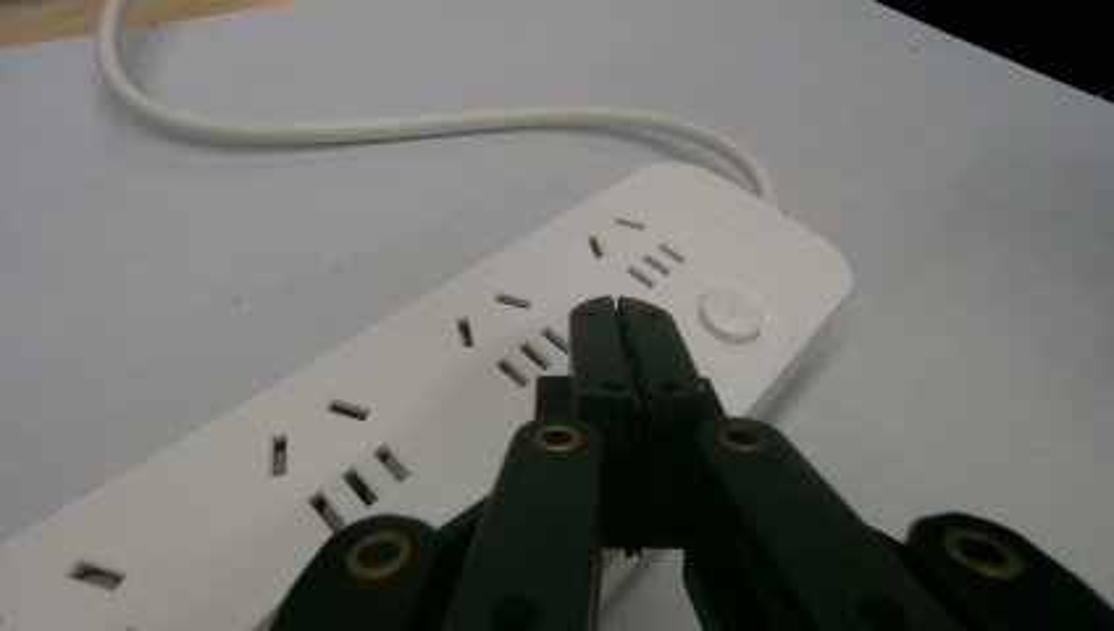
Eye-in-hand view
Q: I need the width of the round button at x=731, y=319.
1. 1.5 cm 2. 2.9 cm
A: 1. 1.5 cm
